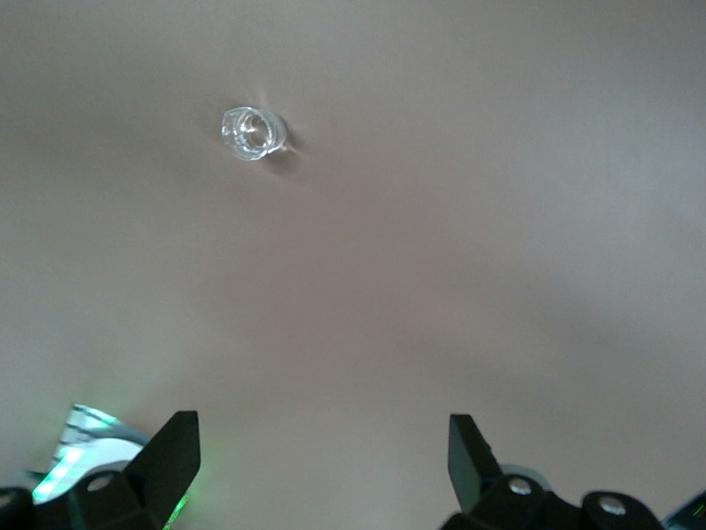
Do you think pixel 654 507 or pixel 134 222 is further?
pixel 654 507

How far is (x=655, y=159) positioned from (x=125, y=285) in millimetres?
617

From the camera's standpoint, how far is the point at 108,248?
525mm

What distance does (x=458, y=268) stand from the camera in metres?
0.480

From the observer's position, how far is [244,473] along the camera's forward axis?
2.078 feet

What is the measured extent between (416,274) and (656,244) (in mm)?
253

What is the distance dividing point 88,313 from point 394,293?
40.7 centimetres

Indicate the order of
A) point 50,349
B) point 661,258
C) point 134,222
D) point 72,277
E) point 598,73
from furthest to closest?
point 50,349
point 72,277
point 134,222
point 661,258
point 598,73

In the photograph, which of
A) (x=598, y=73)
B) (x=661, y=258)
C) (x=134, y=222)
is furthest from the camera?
(x=134, y=222)

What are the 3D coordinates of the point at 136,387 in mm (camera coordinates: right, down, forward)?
(-311, 170, 600)

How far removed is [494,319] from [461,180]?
16.8 cm

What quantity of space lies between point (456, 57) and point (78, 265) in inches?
20.01

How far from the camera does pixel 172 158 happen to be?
0.474 metres

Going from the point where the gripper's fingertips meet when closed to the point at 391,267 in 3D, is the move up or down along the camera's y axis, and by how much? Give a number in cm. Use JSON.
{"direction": "up", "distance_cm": 5.9}

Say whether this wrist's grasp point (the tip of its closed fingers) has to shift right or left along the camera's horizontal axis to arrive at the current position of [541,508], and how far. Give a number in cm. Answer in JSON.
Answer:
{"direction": "right", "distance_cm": 5.3}

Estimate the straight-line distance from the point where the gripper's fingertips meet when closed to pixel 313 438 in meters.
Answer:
0.468

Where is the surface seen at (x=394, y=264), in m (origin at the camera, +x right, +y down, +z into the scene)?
(0.044, -0.003, 0.488)

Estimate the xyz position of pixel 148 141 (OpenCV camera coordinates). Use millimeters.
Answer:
(-231, -139, 471)

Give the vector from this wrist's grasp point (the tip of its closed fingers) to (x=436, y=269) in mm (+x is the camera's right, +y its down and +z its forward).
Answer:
(102, -56, 320)

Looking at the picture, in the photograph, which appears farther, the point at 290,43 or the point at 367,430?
the point at 367,430

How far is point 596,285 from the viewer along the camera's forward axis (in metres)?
0.468

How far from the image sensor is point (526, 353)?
0.508 meters

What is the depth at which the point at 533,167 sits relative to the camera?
1.418 feet

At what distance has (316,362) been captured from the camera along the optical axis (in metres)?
0.548

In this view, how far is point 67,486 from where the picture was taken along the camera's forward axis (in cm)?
60.0

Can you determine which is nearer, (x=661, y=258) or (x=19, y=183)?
(x=661, y=258)

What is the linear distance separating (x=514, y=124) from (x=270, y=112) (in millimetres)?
248
